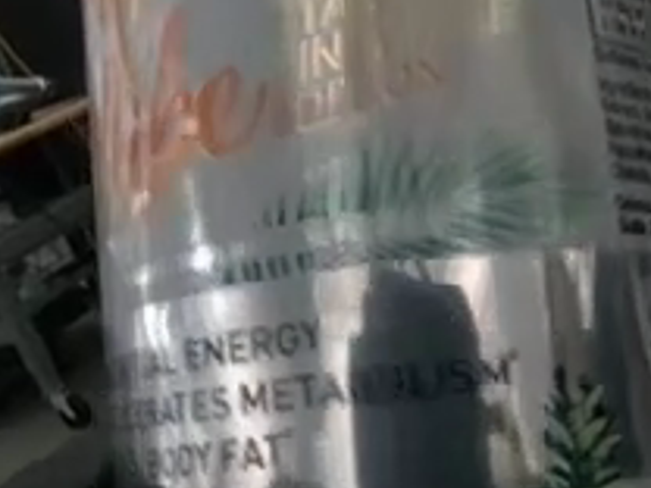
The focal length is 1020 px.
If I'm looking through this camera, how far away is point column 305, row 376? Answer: 7.7 centimeters.
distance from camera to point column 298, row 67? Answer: 7.9 centimeters.
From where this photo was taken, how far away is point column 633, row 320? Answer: 7.9 centimeters.
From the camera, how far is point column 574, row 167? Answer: 7.8 centimeters.
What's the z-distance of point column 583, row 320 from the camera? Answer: 7.7 centimeters.
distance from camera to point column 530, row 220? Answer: 7.7 centimeters.
